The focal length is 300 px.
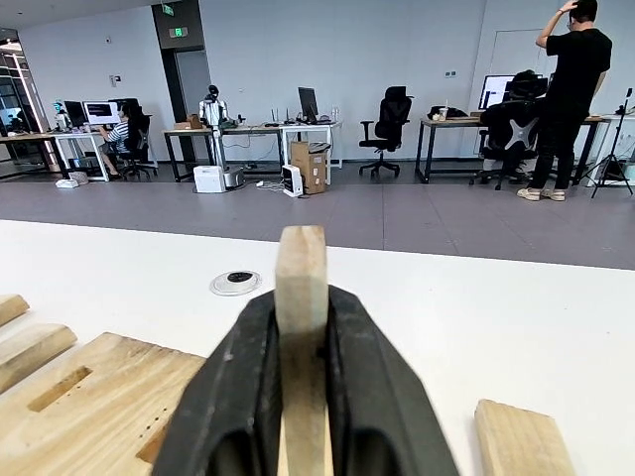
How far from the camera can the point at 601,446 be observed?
0.186 m

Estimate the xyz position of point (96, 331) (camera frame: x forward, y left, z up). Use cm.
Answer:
(31.8, 22.7, -7.0)

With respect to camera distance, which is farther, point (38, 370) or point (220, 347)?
point (38, 370)

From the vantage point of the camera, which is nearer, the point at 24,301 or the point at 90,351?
the point at 90,351

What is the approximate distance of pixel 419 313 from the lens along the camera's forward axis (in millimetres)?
324

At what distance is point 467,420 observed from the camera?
21.1 cm

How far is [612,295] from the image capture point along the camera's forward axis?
1.091 ft

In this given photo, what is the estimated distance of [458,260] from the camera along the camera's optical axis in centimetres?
41.7

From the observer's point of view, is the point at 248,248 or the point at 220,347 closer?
the point at 220,347

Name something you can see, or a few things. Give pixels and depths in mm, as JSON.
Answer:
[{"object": "thin bar", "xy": [303, 258], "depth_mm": 72}]

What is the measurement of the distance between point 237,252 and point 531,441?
40.5 cm

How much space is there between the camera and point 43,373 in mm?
252

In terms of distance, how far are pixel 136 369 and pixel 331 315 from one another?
209mm

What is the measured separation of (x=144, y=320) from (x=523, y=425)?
0.349 metres

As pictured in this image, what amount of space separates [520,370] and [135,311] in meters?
0.392

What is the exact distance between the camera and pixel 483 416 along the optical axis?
0.189m

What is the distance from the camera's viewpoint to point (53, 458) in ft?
0.548

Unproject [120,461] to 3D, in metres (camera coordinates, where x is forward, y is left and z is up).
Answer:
(0.166, 0.106, -0.109)
